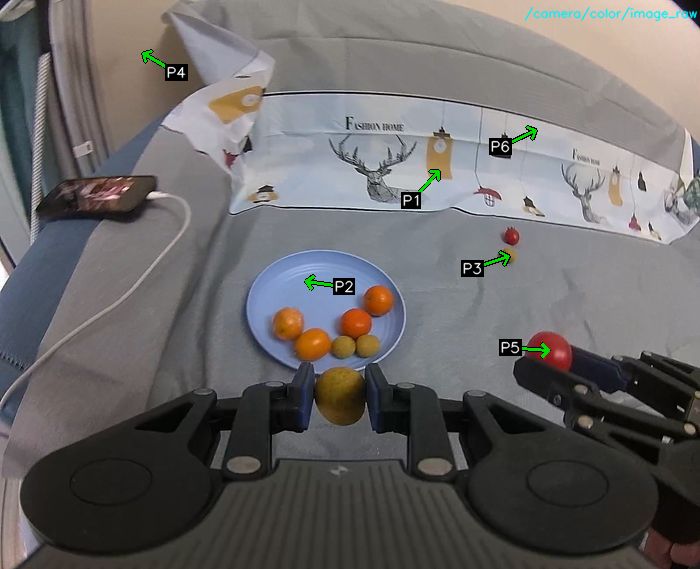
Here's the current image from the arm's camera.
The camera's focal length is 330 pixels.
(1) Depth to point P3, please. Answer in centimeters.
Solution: 52.2cm
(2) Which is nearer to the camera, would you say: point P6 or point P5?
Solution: point P5
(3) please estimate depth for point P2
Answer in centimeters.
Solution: 44.3cm
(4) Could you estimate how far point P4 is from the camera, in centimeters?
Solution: 57.7cm
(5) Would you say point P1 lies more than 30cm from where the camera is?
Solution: yes
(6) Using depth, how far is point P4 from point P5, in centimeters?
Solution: 103.5cm
